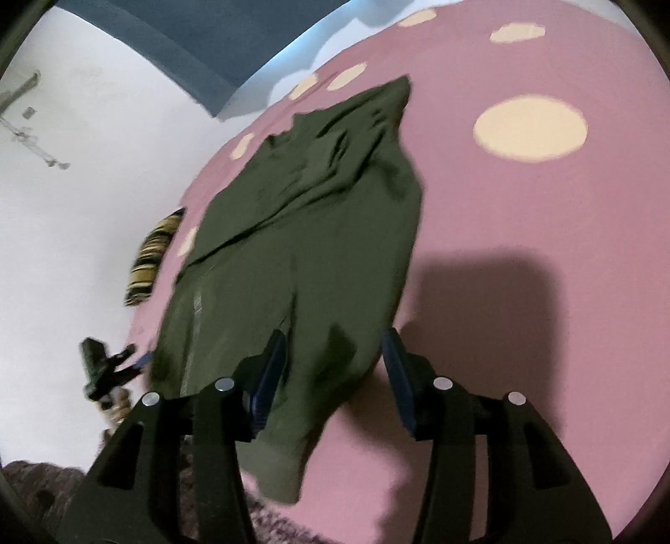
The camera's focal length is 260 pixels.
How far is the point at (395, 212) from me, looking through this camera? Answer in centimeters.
19.8

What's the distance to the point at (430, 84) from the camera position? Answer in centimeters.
26.7

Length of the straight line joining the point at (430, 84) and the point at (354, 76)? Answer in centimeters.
24.1

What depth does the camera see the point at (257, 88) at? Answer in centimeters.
80.2

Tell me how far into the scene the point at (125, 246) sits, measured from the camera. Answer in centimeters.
99.2

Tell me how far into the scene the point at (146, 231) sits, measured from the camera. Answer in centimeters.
109.6

